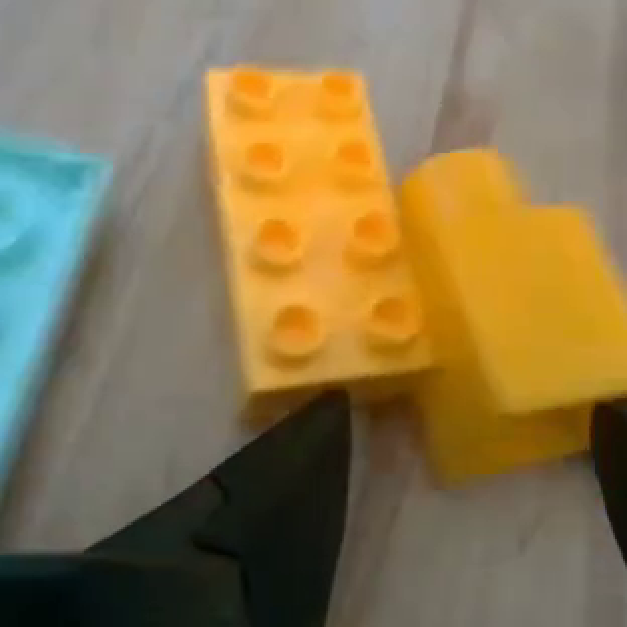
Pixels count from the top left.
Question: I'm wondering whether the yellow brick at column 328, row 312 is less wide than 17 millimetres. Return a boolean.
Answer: false

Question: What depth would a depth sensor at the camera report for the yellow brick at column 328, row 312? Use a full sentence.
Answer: By my estimate, the yellow brick at column 328, row 312 is 107 millimetres from the camera.

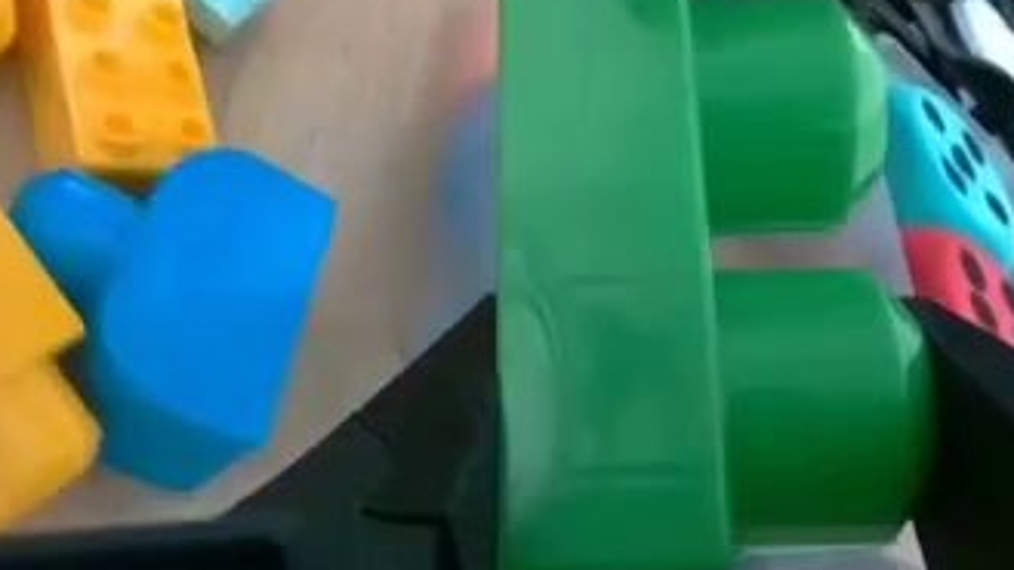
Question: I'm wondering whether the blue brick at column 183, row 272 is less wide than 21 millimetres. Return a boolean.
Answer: false

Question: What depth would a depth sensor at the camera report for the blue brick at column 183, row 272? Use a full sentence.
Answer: By my estimate, the blue brick at column 183, row 272 is 190 millimetres from the camera.

